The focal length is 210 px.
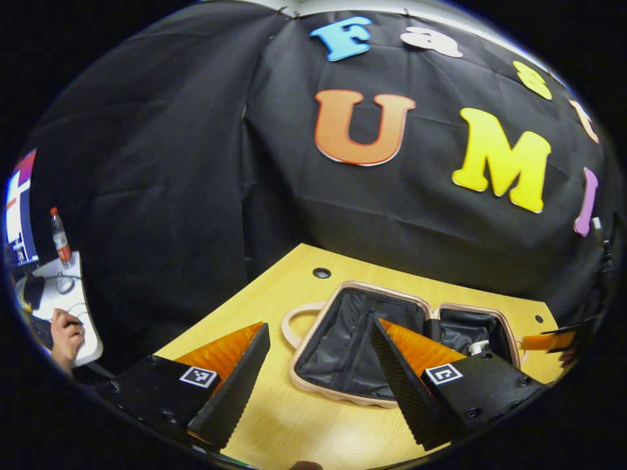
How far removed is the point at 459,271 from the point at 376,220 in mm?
321

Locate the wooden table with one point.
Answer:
[298, 418]

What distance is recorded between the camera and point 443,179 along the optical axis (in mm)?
450

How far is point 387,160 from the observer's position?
49.8cm

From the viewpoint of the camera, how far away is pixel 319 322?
0.310 meters

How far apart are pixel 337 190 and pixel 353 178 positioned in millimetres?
61

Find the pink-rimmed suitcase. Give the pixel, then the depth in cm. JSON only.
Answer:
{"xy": [337, 339], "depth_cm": 29.3}

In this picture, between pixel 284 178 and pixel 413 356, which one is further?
pixel 284 178

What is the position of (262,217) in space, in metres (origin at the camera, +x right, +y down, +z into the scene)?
(-0.173, -0.066, 0.677)

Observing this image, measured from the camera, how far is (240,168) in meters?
0.581

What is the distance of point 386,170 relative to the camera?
50.7 centimetres

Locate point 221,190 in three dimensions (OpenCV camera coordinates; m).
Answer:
(-0.278, -0.152, 0.563)

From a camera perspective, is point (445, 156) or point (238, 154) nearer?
point (445, 156)

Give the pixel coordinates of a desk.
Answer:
[68, 301]

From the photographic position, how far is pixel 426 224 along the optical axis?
1.673 feet

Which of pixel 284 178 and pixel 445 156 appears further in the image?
pixel 284 178

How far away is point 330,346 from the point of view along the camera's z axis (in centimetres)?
27.7

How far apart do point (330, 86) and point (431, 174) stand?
423mm

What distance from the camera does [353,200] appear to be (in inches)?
22.63

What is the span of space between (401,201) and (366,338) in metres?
0.404

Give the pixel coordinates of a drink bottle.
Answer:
(61,238)
